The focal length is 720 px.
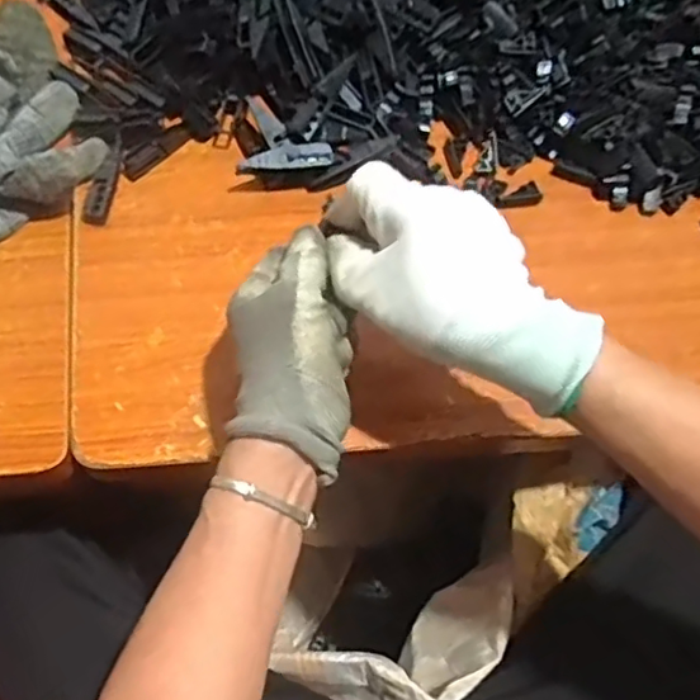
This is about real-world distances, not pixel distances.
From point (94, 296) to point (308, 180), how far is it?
170mm

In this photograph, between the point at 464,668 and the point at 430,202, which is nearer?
the point at 430,202

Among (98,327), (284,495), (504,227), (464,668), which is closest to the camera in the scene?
(284,495)

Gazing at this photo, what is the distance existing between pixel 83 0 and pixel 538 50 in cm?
34.2

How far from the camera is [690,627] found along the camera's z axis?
53.7 centimetres

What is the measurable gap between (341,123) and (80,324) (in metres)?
0.23

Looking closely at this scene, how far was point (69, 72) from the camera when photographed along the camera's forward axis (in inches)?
21.41

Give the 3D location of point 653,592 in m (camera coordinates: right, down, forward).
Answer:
(0.217, 0.181, 0.552)

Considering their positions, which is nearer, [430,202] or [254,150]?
[430,202]

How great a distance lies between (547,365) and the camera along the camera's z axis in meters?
0.35

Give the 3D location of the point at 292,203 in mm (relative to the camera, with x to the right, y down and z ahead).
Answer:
(-44, -99, 523)

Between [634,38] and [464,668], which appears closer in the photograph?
[464,668]

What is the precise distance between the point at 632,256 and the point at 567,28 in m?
0.17

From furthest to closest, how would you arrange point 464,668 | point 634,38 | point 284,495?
point 634,38 > point 464,668 > point 284,495

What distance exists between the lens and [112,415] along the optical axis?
0.44 m

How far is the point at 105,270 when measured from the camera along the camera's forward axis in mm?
487

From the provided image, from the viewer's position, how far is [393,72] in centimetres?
55.6

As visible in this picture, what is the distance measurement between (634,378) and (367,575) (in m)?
0.56

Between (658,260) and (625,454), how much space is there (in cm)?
22.8

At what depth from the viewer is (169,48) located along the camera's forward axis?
1.765 feet

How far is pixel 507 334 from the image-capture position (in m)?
0.36

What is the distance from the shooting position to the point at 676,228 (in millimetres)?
551

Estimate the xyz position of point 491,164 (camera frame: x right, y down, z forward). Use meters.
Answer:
(0.093, -0.125, 0.555)
